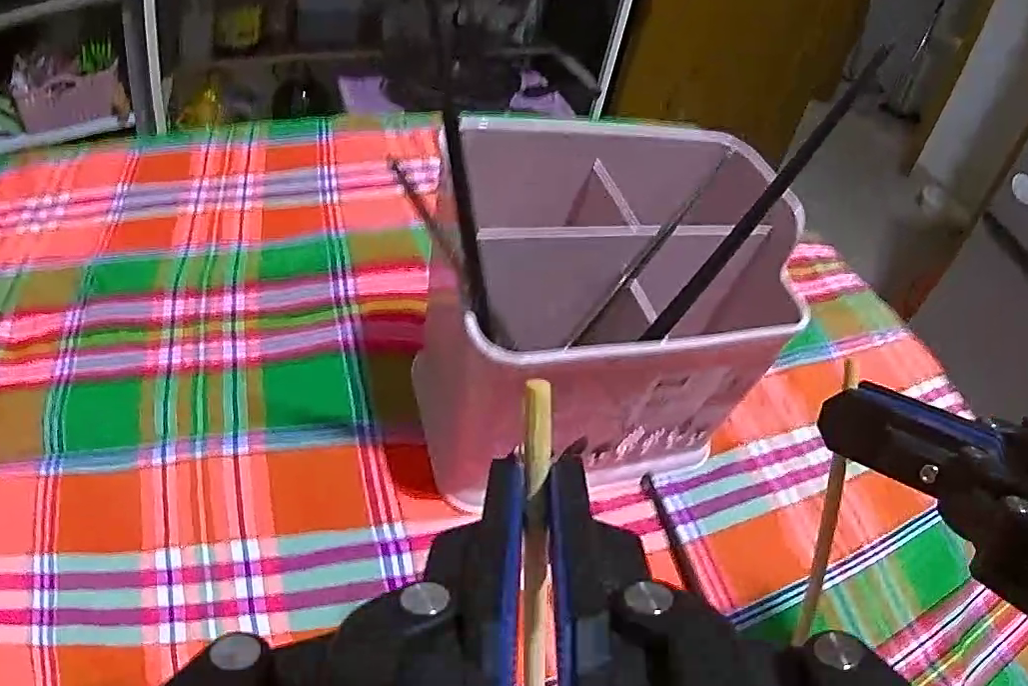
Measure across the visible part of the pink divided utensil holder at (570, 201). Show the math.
True size ~ 16.4 cm
Edge pixels: (604, 479), (619, 124)
Apparent size = sqrt((619 - 604)**2 + (479 - 124)**2) = 355 px
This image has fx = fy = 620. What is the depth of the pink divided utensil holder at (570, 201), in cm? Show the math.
Distance from the camera = focal length * true size / apparent size = 620 * 16.4 / 355 = 28.6 cm
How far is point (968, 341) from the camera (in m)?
0.963
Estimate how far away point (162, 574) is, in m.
0.207
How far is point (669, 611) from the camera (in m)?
0.075
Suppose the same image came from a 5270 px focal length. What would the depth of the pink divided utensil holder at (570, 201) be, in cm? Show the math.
Distance from the camera = focal length * true size / apparent size = 5270 * 16.4 / 355 = 243.5 cm
